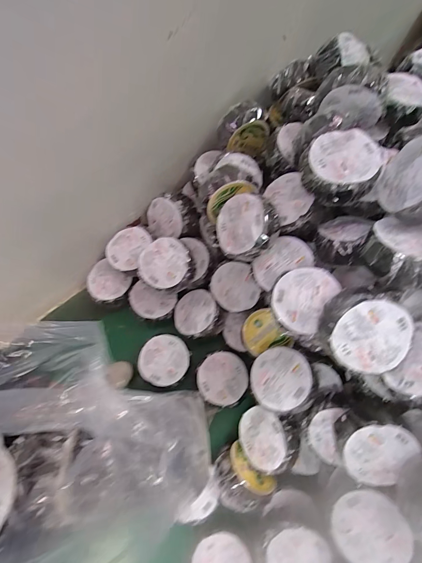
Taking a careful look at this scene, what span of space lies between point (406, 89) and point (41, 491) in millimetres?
1281

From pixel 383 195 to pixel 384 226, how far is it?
0.297ft

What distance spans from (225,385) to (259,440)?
18.3 cm

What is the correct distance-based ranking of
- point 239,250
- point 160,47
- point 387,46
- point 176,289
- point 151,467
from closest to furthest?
1. point 151,467
2. point 160,47
3. point 239,250
4. point 176,289
5. point 387,46

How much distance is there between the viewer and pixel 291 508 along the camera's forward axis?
801 mm

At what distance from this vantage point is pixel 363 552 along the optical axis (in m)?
0.67

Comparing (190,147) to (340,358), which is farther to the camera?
(190,147)

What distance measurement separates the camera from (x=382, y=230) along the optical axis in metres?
0.65

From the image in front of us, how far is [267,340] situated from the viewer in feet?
2.94

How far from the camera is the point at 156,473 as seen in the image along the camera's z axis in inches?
20.40

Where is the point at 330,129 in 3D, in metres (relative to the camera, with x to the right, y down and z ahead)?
(0.294, -0.375, 0.729)

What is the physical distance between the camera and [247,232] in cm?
76.4

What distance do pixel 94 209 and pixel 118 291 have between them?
0.30m

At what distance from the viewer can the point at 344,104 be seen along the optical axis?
2.526 ft

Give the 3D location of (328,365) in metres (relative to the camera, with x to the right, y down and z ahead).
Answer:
(0.339, 0.243, 0.856)

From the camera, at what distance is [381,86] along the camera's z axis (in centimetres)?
72.4

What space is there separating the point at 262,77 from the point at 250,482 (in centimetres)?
135.5

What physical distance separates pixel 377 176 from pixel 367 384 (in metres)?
0.49

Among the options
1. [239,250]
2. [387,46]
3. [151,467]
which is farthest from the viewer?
[387,46]

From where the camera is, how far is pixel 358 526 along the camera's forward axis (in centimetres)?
67.6

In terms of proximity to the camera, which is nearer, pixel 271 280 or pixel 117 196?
pixel 271 280

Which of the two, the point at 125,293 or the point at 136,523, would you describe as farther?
the point at 125,293

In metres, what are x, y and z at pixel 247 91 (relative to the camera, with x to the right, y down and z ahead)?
(0.146, -0.750, 1.168)
